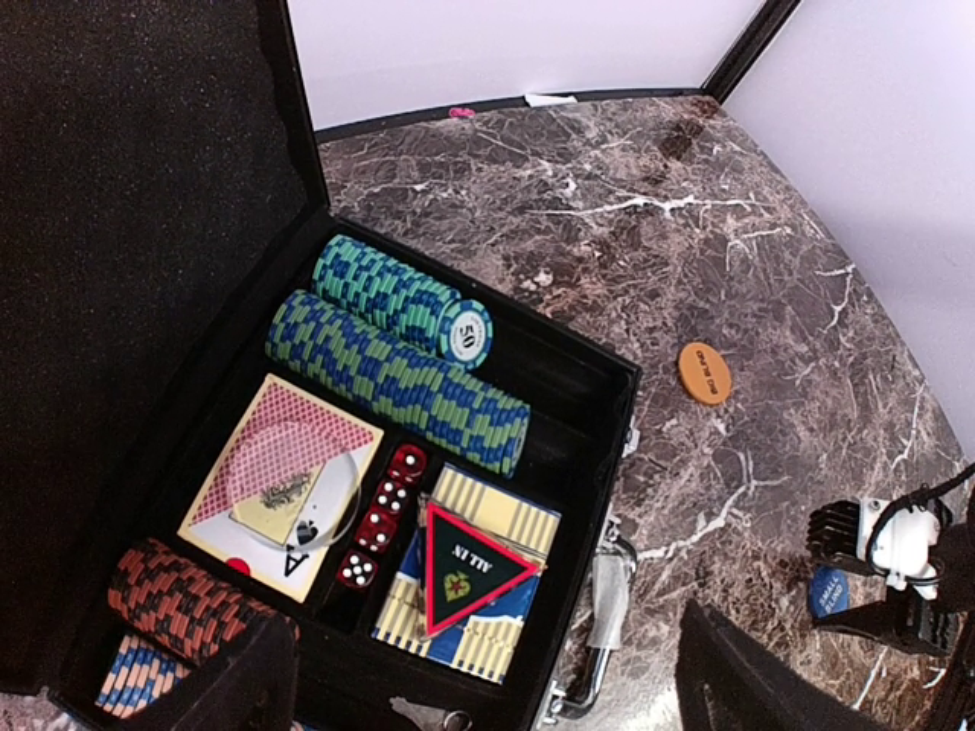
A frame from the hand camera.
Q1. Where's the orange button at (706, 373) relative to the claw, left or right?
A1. Right.

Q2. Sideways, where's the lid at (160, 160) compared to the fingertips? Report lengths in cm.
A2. 12.6 cm left.

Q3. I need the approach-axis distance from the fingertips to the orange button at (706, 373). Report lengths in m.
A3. About 0.263 m.

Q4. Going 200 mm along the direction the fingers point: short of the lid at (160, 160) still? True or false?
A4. False.

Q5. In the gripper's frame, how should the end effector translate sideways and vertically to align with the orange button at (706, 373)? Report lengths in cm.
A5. 16.5 cm right, 6.2 cm down.

